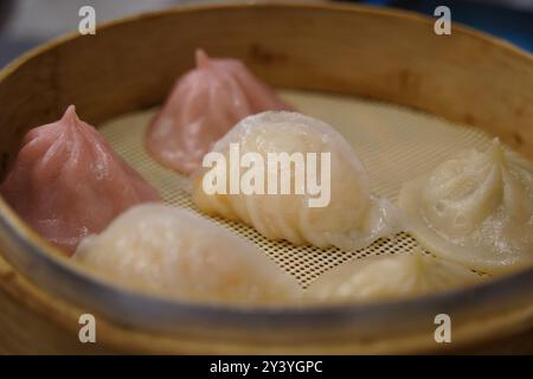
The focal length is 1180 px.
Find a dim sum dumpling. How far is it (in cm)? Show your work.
Position in the image: (182, 258)
Edge pixels: (85, 239), (299, 287)
Size in pixels = sqrt((299 - 85)**2 + (287 - 239)**2) = 219 px
True size ~ 5.7 cm
Depth = focal length * true size / size in pixels = 1180 * 5.7 / 219 = 30.7 cm
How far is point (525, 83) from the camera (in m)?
0.39
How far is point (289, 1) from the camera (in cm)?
42.7
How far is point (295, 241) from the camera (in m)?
0.35
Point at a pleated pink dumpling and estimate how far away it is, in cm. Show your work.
Position in the image: (206, 110)
Edge pixels: (152, 154), (251, 74)
Size in pixels = sqrt((251 - 152)**2 + (154 - 74)**2) = 127 px
True size ~ 4.3 cm
Depth = focal length * true size / size in pixels = 1180 * 4.3 / 127 = 40.0 cm
